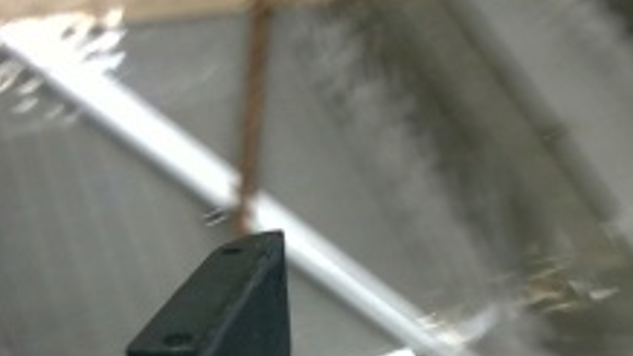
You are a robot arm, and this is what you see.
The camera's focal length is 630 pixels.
closest to cam between the pale chopstick located at (169, 163) and the spot at pixel (85, 331)?

The spot at pixel (85, 331).

depth of the brown chopstick located at (251, 116)
Round it.

30 centimetres.

What's the distance to the spot at pixel (332, 53) from the camera position? Round it.

31 centimetres.

Give me the depth of the spot at pixel (414, 56). Round it.

26 centimetres.

